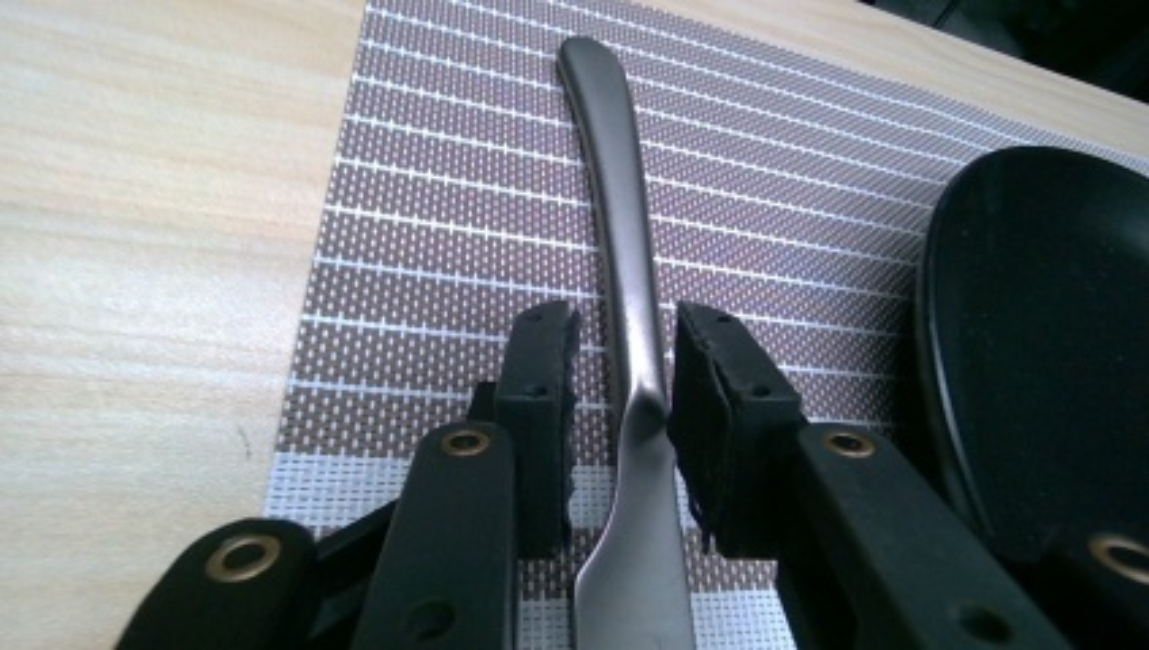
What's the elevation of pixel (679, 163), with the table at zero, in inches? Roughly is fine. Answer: It's 0 inches up.
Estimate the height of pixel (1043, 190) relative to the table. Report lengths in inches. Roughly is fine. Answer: Its height is 1 inch.
